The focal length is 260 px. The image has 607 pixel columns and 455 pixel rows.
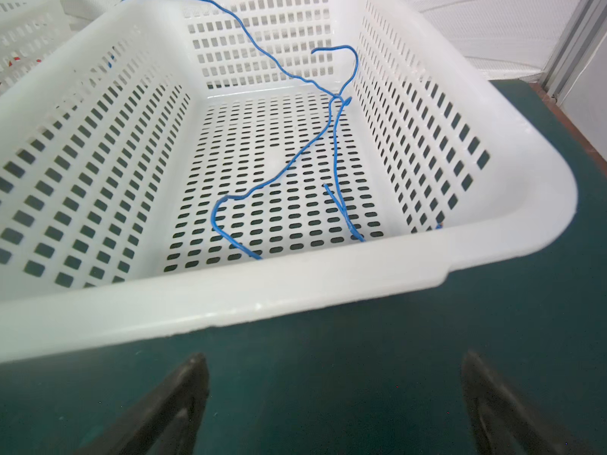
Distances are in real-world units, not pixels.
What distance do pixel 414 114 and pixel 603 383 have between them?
7.40 inches

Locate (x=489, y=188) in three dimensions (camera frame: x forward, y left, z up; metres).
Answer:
(0.107, -0.085, 0.017)

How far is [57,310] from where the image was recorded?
0.264 ft

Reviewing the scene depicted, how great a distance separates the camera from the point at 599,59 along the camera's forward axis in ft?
0.87

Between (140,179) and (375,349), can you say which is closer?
(375,349)

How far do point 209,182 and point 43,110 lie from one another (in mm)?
109

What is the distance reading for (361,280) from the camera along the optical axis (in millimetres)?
73

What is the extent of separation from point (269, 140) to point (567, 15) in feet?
1.32

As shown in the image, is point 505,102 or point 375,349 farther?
point 375,349

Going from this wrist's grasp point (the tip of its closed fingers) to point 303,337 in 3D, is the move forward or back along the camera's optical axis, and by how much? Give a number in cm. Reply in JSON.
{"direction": "forward", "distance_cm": 7.2}

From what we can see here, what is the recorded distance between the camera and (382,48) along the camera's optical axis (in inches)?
8.87

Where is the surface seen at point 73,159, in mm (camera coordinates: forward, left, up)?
(181, 145, 41)

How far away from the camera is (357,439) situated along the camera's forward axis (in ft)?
0.44

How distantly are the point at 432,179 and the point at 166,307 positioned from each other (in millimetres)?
150

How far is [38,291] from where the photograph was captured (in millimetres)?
145

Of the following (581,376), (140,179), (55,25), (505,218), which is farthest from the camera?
(55,25)

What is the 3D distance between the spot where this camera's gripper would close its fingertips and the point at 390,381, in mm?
74

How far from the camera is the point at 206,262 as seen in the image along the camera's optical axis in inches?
8.09

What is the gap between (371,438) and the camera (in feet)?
0.44

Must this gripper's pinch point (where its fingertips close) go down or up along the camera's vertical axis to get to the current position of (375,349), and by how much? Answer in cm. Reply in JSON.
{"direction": "down", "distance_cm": 2.3}

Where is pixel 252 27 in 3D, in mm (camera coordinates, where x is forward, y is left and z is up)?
(303, 58, 220)

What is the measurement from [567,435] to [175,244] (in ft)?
0.77

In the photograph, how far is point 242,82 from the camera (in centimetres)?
33.9

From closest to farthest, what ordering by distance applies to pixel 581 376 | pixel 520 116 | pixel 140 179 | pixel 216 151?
1. pixel 520 116
2. pixel 581 376
3. pixel 140 179
4. pixel 216 151

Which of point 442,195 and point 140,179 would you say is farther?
point 140,179

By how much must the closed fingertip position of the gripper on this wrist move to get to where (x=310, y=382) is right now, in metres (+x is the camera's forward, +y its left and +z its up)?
(0.058, 0.006, -0.037)

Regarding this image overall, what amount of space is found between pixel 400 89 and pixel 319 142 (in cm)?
9.8
